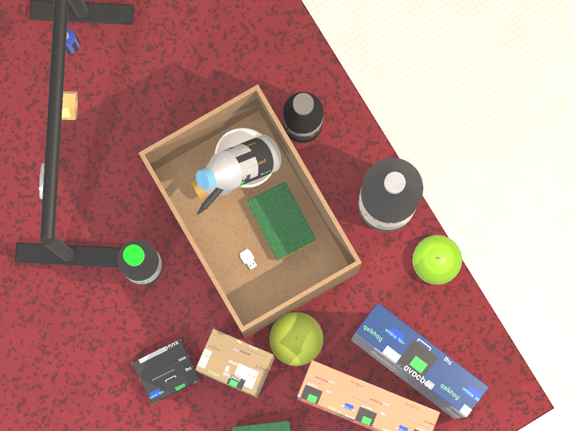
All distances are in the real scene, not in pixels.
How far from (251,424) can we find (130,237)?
1.127 feet

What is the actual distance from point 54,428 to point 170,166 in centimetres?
43.8

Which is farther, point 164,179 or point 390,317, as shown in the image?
point 164,179

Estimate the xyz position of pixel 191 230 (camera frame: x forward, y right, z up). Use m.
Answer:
(3.730, -0.146, -0.023)

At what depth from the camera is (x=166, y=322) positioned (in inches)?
146.45

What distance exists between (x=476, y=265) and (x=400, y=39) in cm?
44.1

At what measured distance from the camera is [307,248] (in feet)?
12.226

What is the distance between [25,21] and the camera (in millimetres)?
3764

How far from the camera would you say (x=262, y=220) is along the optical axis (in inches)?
145.74

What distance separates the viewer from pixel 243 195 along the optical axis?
147.03 inches

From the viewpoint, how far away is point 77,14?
371.6 centimetres

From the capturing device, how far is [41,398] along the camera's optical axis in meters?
3.710

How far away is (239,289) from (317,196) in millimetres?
264

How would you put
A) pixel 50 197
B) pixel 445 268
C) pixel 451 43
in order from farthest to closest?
pixel 451 43 > pixel 445 268 > pixel 50 197

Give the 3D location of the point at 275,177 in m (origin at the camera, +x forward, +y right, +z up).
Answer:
(3.737, -0.018, 0.059)

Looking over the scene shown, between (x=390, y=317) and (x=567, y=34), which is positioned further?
(x=567, y=34)

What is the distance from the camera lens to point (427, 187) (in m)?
4.469

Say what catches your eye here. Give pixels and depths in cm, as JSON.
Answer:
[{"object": "nut", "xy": [69, 105], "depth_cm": 351.4}]
